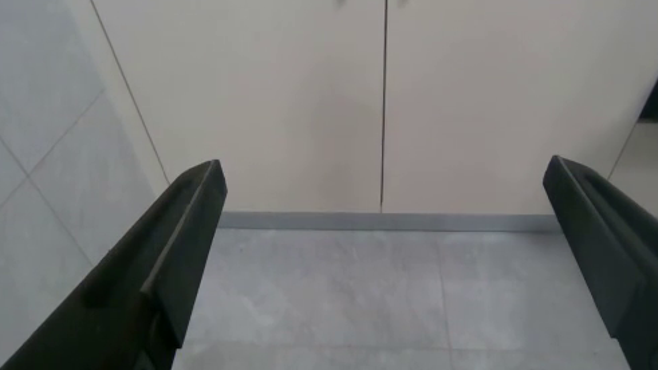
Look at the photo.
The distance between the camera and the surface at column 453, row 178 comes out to 80.7 cm.
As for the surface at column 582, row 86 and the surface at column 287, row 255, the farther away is the surface at column 287, row 255.
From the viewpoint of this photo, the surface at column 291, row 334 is 85.3 cm away.
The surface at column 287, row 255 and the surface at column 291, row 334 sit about 19.6 cm from each other.
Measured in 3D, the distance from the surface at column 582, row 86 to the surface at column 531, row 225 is 40.9 cm.
